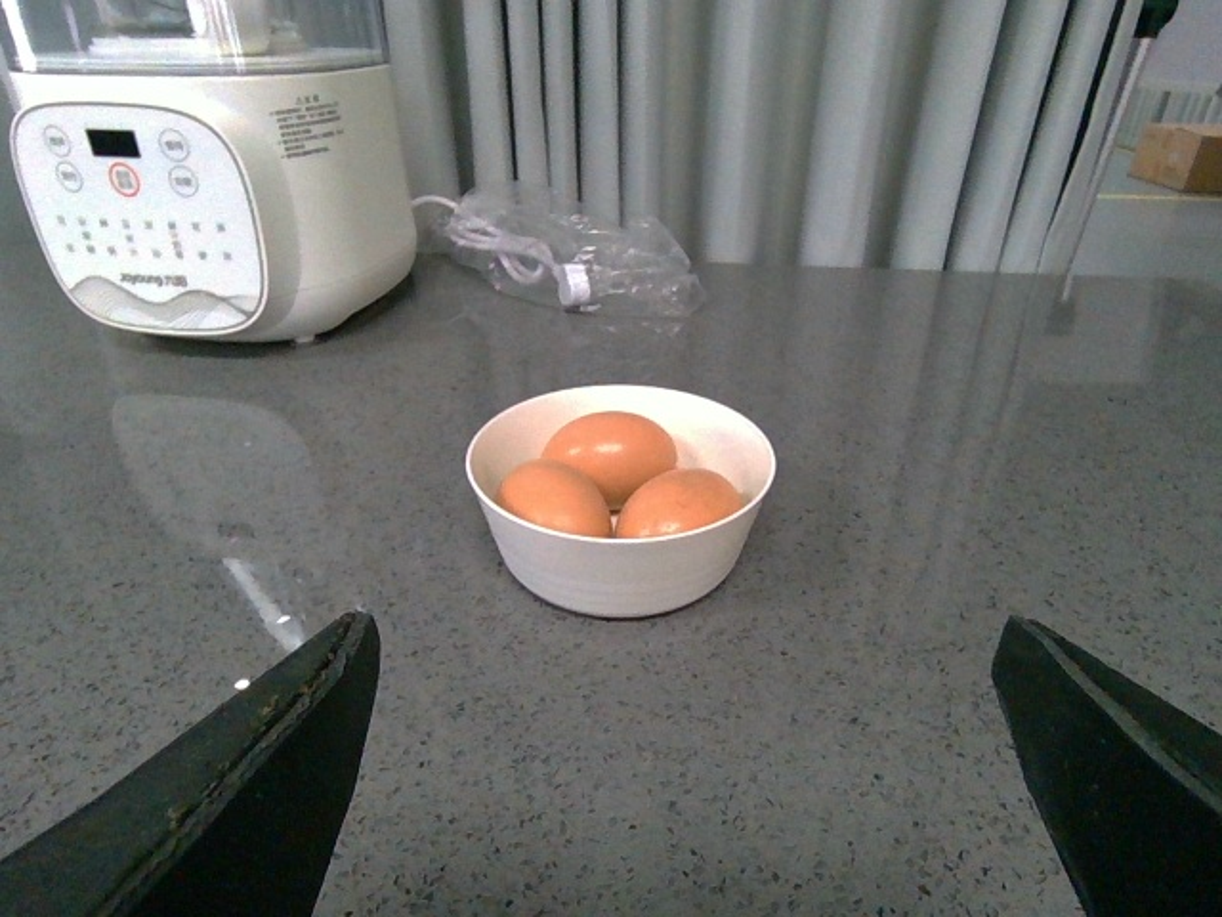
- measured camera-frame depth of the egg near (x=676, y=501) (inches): 10.6
